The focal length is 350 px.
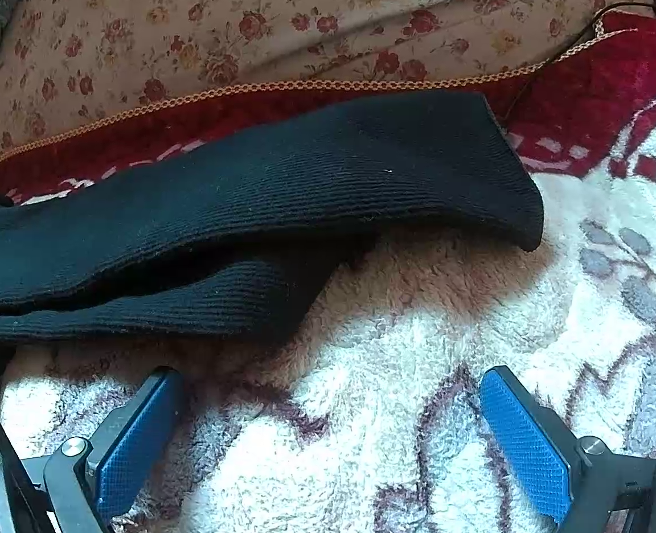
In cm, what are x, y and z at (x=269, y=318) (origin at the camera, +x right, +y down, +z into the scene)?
(-1.8, 1.6, 10.4)

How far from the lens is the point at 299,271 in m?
0.113

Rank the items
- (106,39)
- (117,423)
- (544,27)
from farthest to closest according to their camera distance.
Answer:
(106,39), (544,27), (117,423)

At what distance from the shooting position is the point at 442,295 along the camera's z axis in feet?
0.413

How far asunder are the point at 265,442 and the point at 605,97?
13.09 inches

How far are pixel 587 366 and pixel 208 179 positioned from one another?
0.542 feet

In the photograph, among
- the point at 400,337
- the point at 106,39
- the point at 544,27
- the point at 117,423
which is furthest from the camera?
the point at 106,39

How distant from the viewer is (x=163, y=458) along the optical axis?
0.088 metres

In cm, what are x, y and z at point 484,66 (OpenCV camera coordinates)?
(14.5, -18.5, 26.3)

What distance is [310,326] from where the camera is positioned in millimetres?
120

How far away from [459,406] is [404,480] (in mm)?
29

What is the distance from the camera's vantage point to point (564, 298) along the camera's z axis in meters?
0.122

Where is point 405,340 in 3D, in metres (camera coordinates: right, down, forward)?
(0.026, 0.025, 0.114)

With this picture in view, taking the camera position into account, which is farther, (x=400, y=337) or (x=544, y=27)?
(x=544, y=27)

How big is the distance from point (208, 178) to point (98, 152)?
26.3 centimetres

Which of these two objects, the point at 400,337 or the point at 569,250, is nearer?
the point at 400,337

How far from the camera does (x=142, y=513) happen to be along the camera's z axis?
7.5 centimetres

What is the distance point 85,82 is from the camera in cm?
27.6

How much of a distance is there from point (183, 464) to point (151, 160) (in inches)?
9.92

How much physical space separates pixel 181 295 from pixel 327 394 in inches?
2.14

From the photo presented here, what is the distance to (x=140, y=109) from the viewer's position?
29.0 centimetres

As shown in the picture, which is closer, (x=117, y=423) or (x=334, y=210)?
(x=117, y=423)

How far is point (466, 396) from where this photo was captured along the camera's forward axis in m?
0.101
